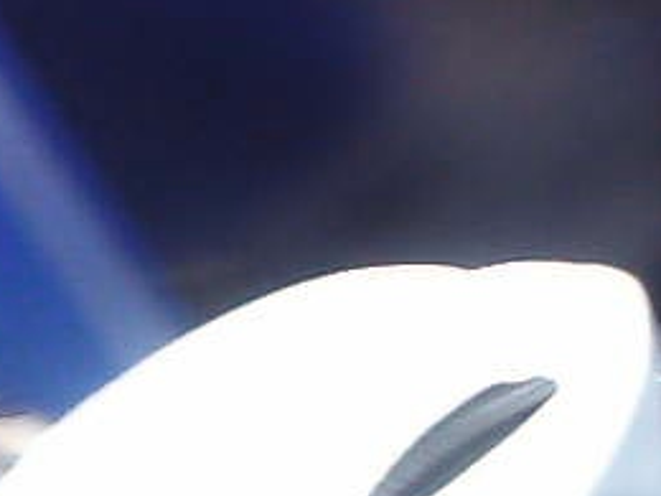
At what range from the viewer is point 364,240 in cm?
42.5

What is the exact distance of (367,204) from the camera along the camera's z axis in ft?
1.35

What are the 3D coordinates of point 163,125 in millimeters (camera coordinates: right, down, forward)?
(-62, -46, 441)

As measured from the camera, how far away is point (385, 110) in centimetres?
37.8

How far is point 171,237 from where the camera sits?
48.5 cm

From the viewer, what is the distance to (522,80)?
1.121 ft

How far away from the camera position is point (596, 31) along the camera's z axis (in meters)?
0.32

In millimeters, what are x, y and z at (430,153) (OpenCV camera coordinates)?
(33, -31, 381)

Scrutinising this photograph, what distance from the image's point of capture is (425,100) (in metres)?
0.37

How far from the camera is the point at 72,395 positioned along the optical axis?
80.1 centimetres

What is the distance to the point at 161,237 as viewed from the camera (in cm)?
48.9

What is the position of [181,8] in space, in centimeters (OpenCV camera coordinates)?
(-5.0, -8.1, 39.6)
